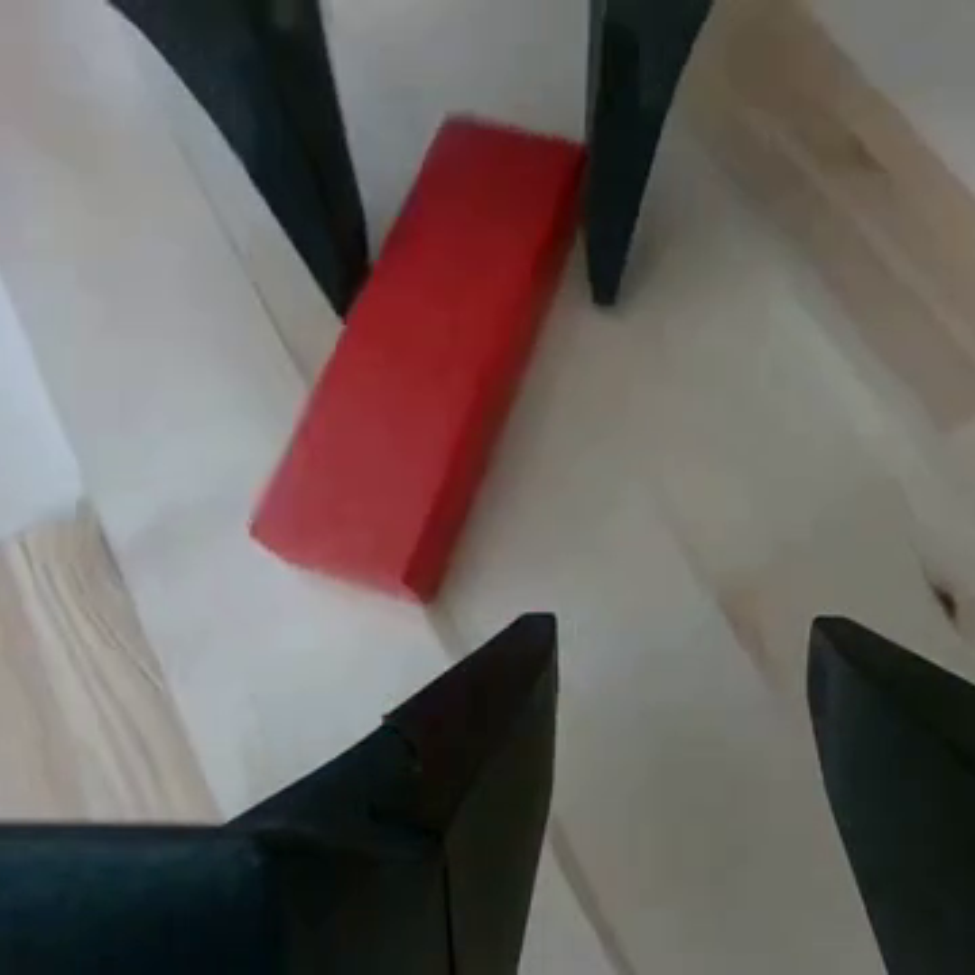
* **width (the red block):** 3 centimeters
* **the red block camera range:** 14 centimeters
